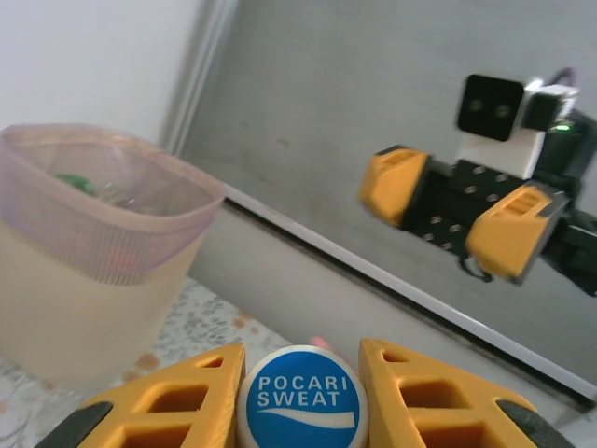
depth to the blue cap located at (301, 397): 0.08 meters
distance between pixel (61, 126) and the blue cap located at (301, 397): 0.58 meters
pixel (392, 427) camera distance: 0.06 meters
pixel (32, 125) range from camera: 0.47 meters
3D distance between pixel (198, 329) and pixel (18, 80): 0.50 meters
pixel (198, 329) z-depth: 0.71 meters
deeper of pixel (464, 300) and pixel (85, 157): pixel (464, 300)
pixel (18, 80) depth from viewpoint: 0.53 meters
